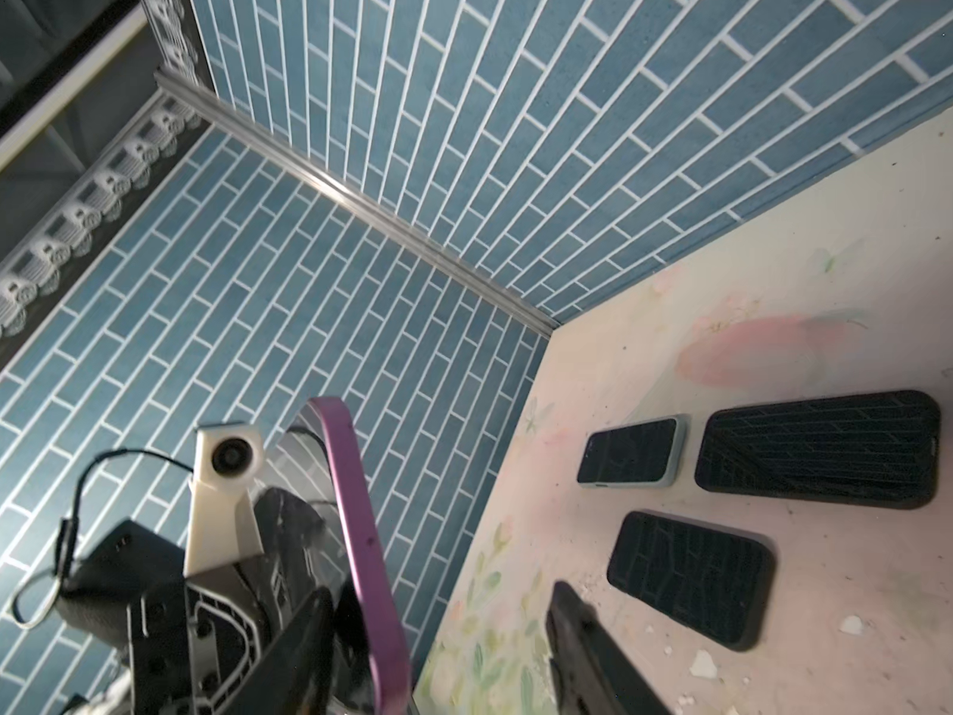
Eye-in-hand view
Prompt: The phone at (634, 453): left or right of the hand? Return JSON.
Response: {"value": "right"}

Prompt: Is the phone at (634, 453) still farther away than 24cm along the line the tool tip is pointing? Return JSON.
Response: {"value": true}

